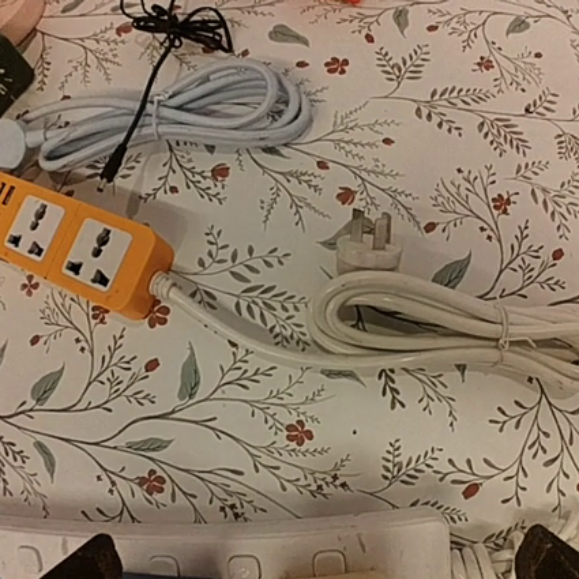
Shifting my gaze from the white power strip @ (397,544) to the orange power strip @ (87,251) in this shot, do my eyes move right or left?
left
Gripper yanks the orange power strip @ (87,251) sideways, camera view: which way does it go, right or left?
right
